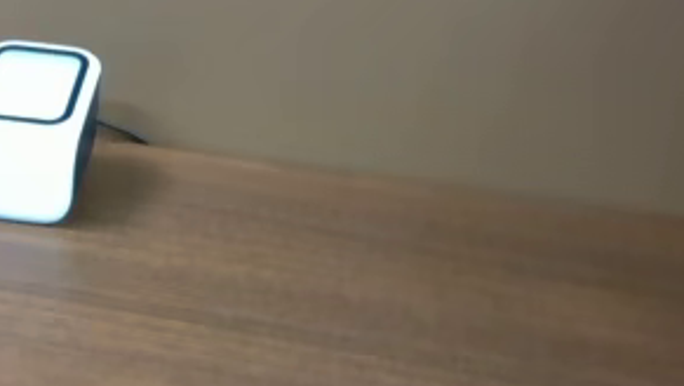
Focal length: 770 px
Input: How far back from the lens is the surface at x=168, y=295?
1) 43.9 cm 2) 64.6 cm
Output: 1
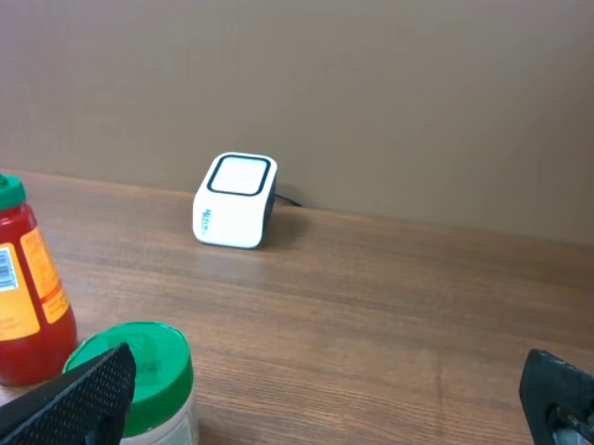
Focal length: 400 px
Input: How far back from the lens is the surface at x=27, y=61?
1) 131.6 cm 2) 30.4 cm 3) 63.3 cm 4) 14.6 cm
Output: 3
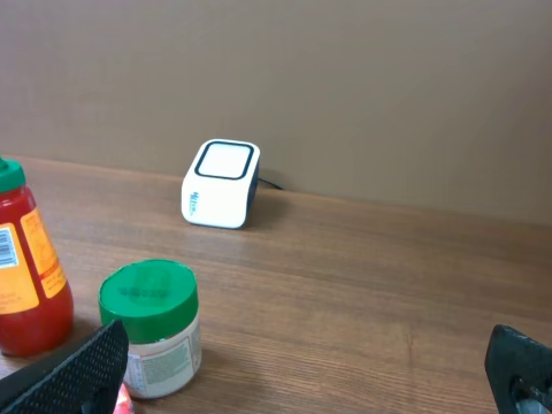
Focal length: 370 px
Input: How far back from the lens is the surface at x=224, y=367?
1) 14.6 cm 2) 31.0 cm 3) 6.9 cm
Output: 2
